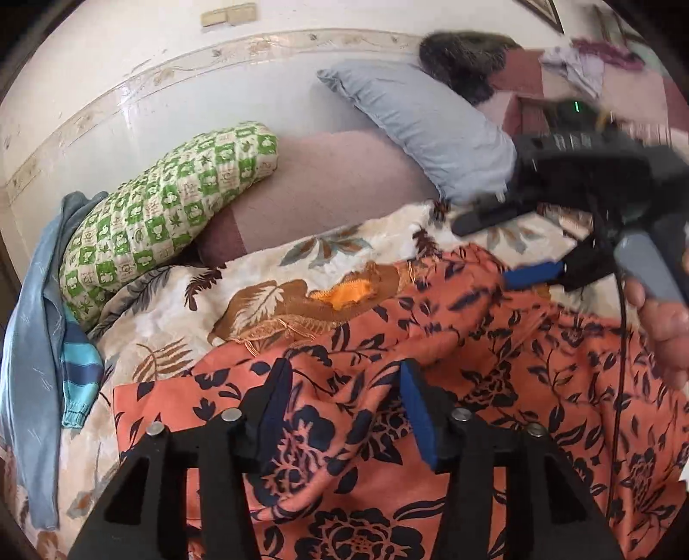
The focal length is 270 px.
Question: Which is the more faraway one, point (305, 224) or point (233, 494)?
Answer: Point (305, 224).

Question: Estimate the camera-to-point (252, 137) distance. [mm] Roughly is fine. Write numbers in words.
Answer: Three hundred eighty-five millimetres.

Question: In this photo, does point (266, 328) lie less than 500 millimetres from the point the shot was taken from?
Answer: Yes.

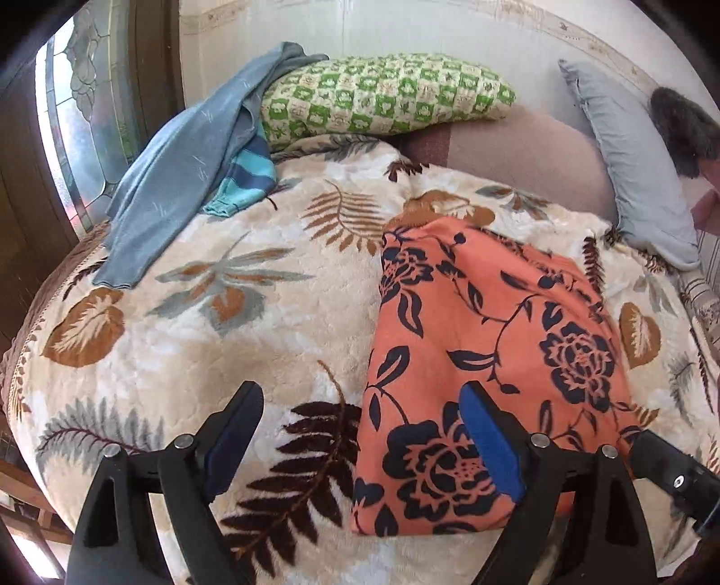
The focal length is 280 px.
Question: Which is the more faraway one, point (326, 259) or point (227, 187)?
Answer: Point (227, 187).

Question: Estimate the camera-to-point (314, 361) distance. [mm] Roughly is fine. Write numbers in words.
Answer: One hundred ninety-eight millimetres.

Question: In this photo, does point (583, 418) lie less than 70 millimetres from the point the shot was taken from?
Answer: No.

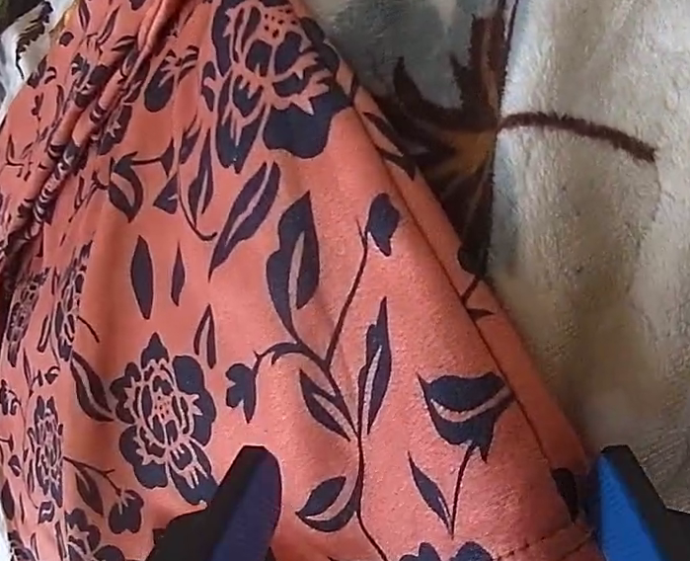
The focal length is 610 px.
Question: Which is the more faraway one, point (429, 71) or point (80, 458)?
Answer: Point (80, 458).

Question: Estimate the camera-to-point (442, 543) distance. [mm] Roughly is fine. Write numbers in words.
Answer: One hundred thirty-one millimetres.

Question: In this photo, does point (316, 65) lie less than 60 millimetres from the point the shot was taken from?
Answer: No.

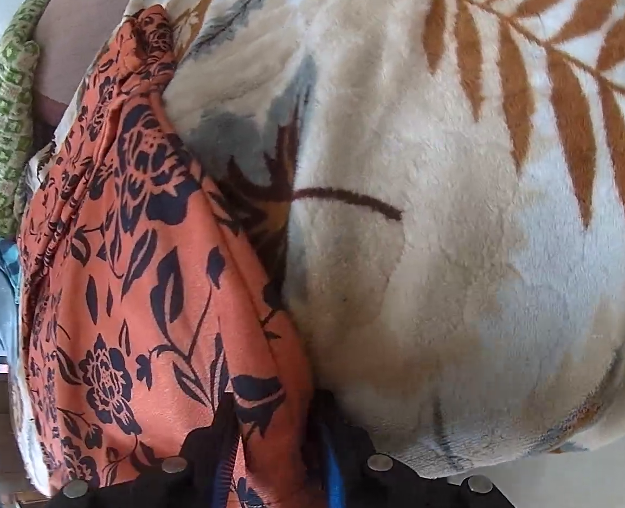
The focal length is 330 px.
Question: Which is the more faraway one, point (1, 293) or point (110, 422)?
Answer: Point (1, 293).

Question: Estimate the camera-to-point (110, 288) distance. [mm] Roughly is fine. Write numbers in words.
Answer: One hundred seventy-two millimetres.

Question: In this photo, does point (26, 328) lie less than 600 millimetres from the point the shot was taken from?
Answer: Yes.

